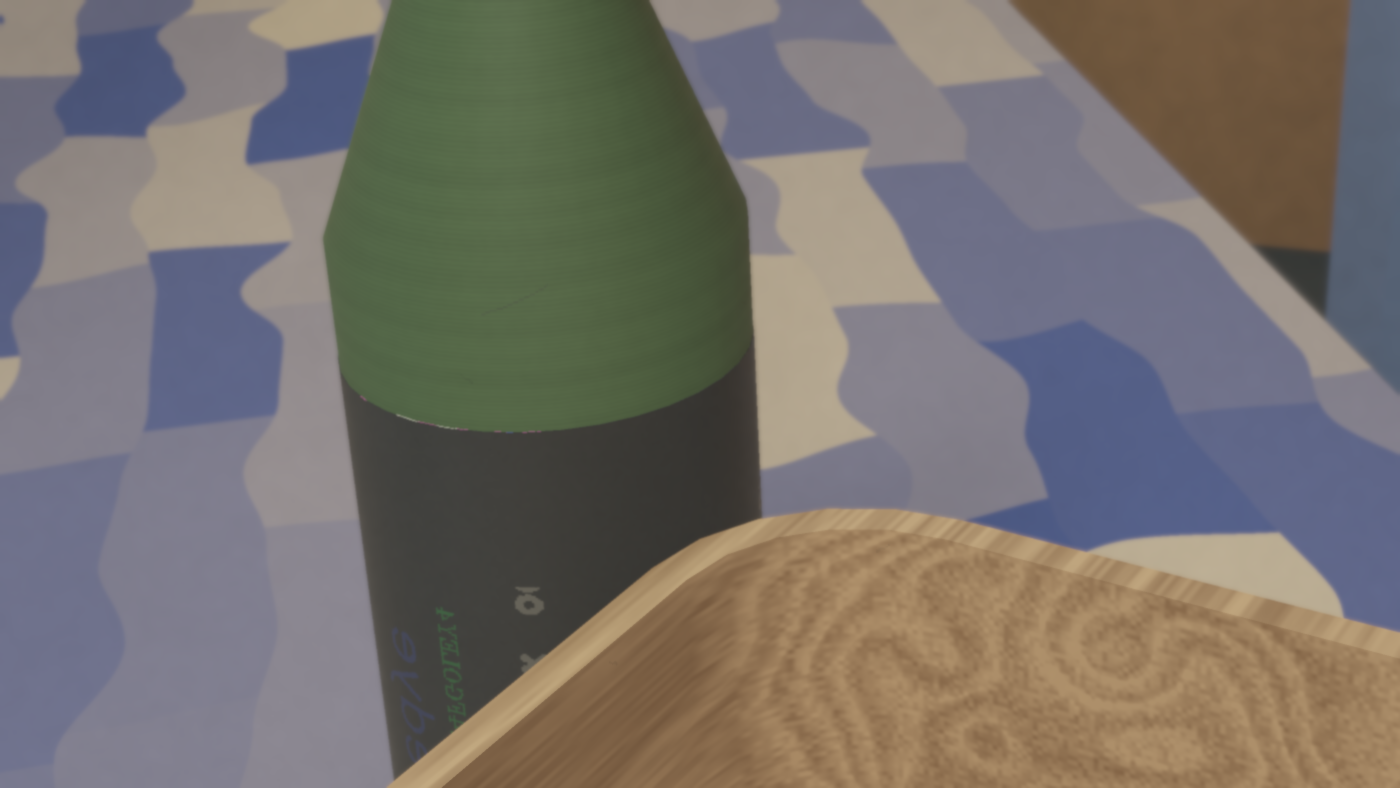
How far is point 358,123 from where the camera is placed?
0.264 m

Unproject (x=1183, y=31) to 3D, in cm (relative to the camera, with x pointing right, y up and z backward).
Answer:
(59.1, 44.3, -279.7)

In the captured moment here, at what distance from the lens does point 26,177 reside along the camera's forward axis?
0.612 metres

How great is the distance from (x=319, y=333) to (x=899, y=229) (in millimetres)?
141

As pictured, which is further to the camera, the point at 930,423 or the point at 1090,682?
the point at 930,423

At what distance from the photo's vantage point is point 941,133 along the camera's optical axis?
1.995 ft

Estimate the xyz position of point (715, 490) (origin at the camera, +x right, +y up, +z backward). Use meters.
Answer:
(0.002, -0.012, -0.273)

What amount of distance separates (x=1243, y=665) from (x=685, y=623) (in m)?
0.057

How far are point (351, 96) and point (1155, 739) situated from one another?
0.462 m

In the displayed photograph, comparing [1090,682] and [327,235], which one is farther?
[327,235]

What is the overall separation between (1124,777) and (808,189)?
0.347m

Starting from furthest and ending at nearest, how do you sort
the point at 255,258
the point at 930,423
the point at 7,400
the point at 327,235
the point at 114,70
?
the point at 114,70 → the point at 255,258 → the point at 7,400 → the point at 930,423 → the point at 327,235

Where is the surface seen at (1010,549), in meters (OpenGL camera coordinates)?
(0.033, -0.016, -0.241)

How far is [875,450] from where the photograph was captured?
450 millimetres

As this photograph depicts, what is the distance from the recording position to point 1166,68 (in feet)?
9.268

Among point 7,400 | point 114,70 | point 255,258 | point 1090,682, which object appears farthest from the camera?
point 114,70

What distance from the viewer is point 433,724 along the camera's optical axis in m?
0.283

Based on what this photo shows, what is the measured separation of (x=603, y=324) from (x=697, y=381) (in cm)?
1.6

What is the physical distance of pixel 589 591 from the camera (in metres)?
0.269

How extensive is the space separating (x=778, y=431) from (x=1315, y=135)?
8.104 feet

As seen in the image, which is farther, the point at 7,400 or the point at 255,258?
the point at 255,258

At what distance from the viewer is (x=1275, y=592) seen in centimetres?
39.6

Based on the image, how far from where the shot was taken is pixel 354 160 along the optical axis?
0.863 ft
